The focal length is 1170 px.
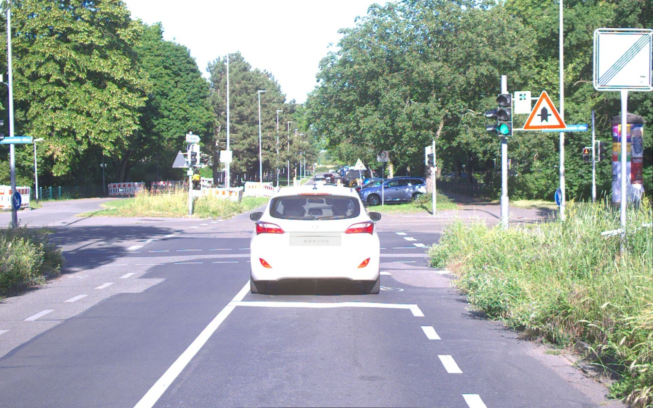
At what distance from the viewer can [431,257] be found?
2359 cm

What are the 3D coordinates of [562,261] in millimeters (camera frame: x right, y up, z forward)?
(2942, -752, 14383)

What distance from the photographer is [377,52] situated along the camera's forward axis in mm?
55871

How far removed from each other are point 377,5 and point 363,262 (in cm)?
4601

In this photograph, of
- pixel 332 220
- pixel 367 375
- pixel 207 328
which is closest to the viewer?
pixel 367 375

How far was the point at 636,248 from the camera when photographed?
1217 cm

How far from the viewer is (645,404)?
784 cm

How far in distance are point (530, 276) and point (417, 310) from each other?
5.52 ft

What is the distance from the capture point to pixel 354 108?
59.9m

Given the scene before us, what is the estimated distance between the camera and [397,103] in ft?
181

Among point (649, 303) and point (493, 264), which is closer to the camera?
point (649, 303)

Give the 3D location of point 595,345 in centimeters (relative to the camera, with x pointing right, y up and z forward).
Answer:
(241, -129, 1036)

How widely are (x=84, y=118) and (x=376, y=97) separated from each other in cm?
2815

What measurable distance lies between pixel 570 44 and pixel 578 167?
26.0ft

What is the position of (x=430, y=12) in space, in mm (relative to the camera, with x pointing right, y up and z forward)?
(5340, 9387, 58758)

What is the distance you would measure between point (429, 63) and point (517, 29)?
485 cm

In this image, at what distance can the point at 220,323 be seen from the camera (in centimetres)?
1267

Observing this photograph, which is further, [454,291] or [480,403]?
[454,291]

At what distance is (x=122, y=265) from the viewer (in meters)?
22.1

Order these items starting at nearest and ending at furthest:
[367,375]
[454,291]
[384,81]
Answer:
1. [367,375]
2. [454,291]
3. [384,81]

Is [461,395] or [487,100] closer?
[461,395]

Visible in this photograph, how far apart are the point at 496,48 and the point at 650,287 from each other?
152 ft

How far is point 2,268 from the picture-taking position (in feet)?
52.7
